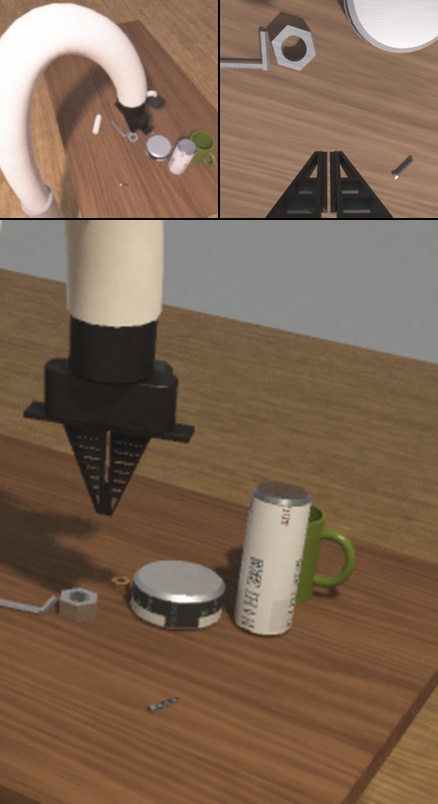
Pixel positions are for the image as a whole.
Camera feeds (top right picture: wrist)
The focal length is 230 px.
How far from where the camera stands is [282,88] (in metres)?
0.215

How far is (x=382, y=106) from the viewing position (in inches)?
8.77

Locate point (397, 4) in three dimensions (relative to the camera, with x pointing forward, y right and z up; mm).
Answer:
(159, 47, 73)

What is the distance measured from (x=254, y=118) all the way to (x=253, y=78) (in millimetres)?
41

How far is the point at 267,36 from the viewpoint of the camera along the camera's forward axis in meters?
0.195

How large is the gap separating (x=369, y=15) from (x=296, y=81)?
8.7 centimetres

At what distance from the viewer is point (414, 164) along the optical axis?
0.811 ft

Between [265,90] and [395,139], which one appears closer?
[265,90]

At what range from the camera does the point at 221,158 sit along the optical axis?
0.241 m

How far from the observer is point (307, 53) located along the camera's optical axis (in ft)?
0.614

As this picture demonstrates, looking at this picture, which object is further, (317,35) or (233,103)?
(233,103)

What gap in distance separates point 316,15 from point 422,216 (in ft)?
0.835

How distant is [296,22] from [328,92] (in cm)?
6.7

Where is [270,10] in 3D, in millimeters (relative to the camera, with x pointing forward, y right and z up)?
(191, -48, 82)

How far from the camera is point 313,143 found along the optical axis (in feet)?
0.775

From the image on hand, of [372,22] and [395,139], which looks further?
[395,139]

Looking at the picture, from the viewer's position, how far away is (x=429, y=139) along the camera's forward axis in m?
0.237
